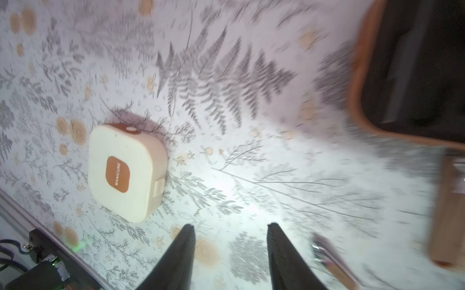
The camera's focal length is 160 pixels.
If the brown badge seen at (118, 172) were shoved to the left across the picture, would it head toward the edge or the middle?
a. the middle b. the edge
b
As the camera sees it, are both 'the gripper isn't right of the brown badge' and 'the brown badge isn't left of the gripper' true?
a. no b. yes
a
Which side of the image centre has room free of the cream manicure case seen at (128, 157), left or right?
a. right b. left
a
